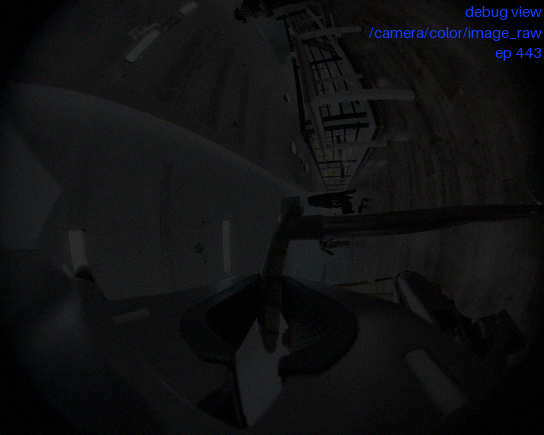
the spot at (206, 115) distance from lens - 798 cm
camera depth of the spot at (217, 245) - 1039 cm
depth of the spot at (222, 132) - 965 cm
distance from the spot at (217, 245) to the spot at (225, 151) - 781 cm
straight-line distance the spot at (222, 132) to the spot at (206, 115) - 199 cm
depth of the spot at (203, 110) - 768 cm
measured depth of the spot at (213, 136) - 499 cm
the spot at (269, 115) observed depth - 1633 cm
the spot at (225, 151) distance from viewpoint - 589 cm
